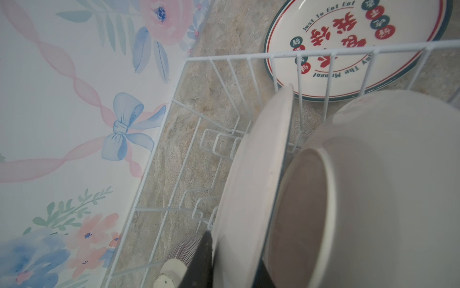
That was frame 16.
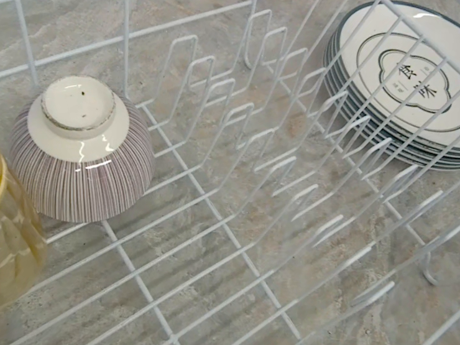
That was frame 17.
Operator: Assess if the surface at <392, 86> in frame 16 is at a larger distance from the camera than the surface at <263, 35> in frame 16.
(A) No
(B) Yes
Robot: A
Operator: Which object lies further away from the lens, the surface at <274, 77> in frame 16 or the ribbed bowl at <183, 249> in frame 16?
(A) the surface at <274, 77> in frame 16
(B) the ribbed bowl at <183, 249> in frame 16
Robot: B
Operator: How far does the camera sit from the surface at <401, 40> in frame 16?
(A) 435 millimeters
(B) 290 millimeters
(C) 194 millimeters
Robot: C
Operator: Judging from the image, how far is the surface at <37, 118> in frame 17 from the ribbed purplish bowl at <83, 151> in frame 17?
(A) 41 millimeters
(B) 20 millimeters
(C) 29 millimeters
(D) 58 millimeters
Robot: A
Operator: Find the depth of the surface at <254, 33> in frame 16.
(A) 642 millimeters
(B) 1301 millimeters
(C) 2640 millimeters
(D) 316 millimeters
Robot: D
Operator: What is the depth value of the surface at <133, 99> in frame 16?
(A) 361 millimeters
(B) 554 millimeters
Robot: A
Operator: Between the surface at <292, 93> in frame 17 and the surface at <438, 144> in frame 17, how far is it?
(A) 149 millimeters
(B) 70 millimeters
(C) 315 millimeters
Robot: A
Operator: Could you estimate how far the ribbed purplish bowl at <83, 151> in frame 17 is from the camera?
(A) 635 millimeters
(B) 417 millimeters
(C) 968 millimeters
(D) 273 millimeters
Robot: D
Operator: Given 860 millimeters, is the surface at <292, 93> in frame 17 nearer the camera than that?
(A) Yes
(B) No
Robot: A
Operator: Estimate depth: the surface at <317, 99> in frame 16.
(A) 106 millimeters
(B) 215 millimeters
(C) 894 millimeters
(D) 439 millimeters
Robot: B
